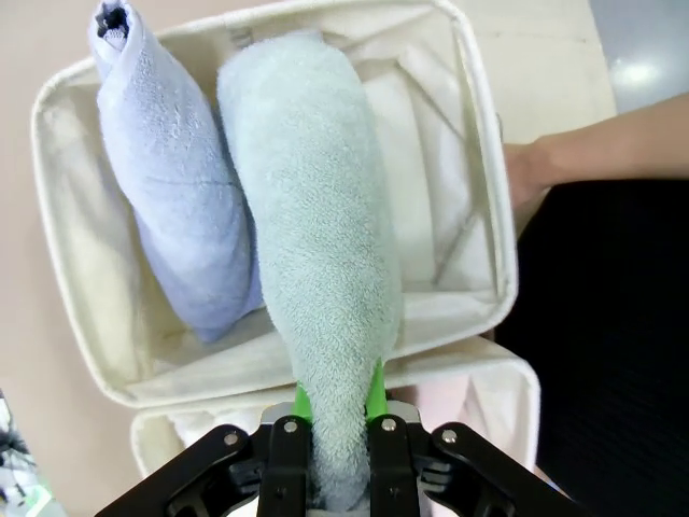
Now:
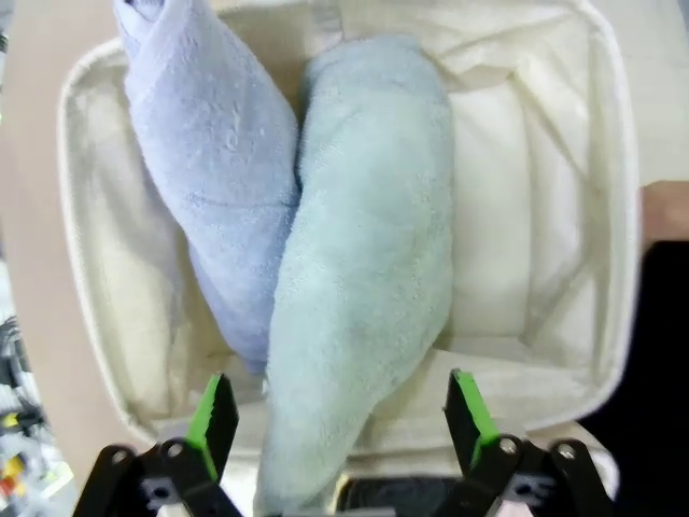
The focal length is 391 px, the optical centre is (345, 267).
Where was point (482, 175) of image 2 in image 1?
[381, 149]
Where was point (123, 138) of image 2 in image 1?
[82, 146]
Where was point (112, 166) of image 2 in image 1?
[75, 169]
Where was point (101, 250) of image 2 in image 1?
[72, 238]
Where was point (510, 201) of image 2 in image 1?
[407, 169]
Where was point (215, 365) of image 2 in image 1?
[173, 341]
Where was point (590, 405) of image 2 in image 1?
[495, 318]
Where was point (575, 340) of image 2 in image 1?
[475, 271]
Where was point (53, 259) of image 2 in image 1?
[14, 272]
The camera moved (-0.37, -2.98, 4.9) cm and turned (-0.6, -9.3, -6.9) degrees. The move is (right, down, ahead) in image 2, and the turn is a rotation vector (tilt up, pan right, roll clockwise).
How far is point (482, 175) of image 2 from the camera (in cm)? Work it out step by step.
Match in image 1: (381, 149)
Lens distortion: too large to triangulate
Estimated depth: about 25.9 cm
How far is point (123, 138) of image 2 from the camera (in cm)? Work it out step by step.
Match in image 1: (82, 146)
Lens distortion: too large to triangulate
Estimated depth: about 19.0 cm
